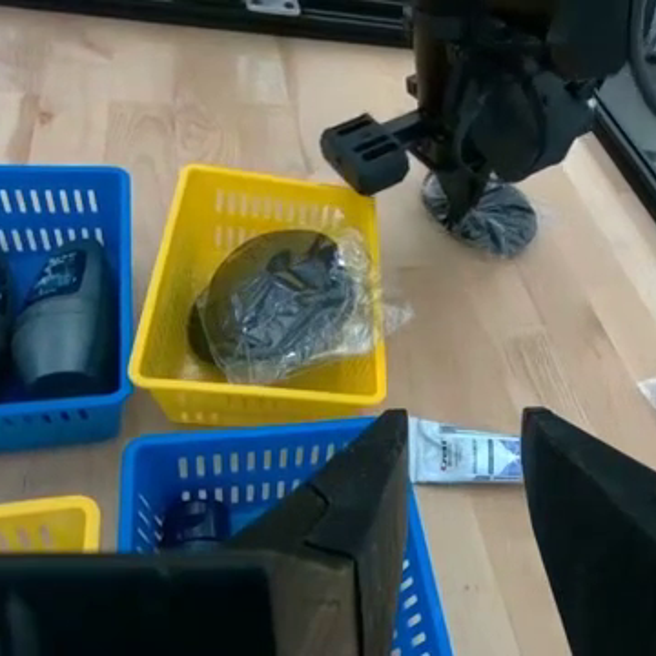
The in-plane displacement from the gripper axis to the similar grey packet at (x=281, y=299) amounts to 7 centimeters left and 3 centimeters down.
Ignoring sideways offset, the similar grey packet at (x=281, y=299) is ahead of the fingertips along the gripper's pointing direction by 19 centimeters.
